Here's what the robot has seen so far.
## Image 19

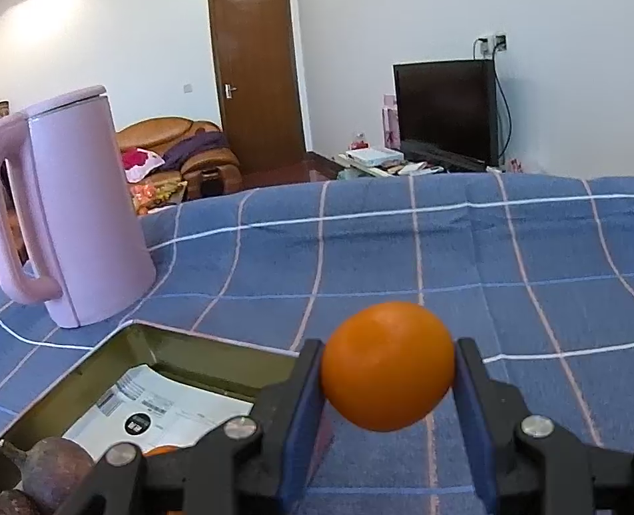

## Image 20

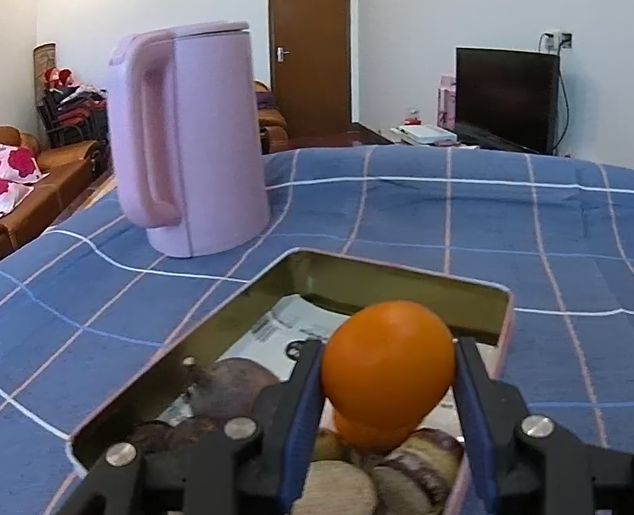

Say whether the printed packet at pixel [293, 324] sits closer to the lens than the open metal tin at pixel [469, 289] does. No
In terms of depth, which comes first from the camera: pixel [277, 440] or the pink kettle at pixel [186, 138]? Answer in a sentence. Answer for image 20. Comparing how far pixel [277, 440] and the pink kettle at pixel [186, 138] are from the camera, the nearer is pixel [277, 440].
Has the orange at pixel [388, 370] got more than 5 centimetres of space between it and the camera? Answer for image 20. Yes
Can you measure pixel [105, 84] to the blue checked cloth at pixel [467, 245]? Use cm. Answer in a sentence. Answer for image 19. The distance from pixel [105, 84] to the blue checked cloth at pixel [467, 245] is 428.8 centimetres.
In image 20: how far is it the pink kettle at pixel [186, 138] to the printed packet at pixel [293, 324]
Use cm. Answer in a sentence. A string stretched from the pink kettle at pixel [186, 138] to the printed packet at pixel [293, 324] would measure 18.8 centimetres.
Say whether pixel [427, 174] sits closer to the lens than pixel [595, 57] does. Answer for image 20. Yes
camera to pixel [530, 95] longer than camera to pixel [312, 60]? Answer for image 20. No
